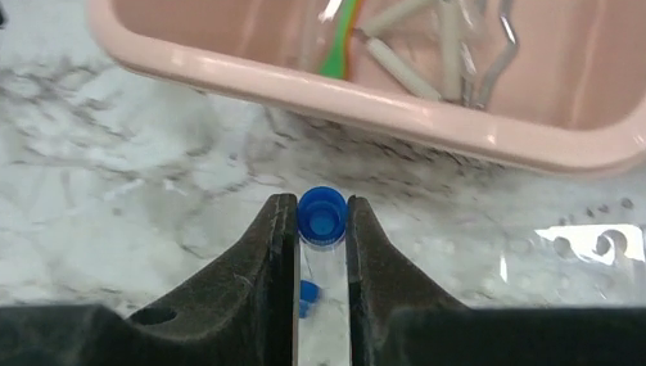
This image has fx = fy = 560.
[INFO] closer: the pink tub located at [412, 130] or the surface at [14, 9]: the pink tub located at [412, 130]
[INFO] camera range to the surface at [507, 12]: 310mm
